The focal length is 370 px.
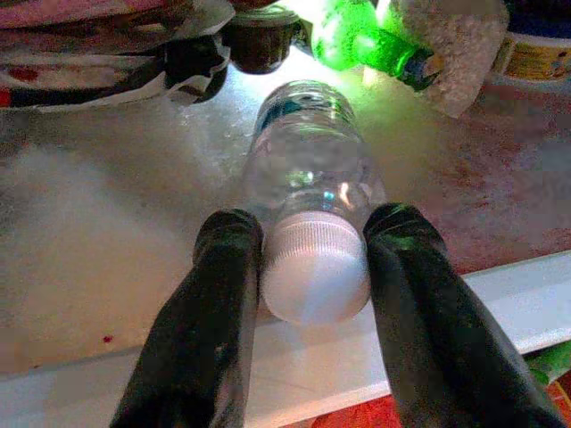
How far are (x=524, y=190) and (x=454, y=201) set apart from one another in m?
0.047

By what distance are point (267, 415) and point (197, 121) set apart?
204 mm

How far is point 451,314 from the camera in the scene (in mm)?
61

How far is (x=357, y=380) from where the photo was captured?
11.3 cm

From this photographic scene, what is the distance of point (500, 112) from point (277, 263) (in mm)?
276

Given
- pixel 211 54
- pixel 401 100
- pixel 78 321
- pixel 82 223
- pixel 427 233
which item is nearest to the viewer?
pixel 427 233

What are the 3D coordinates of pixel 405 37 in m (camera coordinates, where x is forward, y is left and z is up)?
(0.289, -0.094, 0.139)

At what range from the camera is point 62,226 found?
0.574 feet

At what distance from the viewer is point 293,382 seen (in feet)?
0.366

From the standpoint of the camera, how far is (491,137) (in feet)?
0.843

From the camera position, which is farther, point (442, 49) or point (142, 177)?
point (442, 49)

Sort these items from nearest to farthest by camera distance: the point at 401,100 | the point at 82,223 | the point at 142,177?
the point at 82,223 < the point at 142,177 < the point at 401,100

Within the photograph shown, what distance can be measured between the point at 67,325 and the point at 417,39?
29.3 centimetres

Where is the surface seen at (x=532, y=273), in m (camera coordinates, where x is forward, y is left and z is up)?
(0.154, -0.104, -0.026)

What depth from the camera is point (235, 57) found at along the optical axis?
1.036 ft

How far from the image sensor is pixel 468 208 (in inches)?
7.86

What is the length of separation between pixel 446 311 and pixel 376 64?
287 mm

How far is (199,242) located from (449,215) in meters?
0.154

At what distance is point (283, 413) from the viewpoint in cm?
10.6

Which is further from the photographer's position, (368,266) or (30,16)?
(30,16)

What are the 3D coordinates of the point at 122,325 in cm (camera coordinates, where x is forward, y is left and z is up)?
(13.3, 6.1, -4.2)

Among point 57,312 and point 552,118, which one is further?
point 552,118

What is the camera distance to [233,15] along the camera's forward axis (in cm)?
26.0
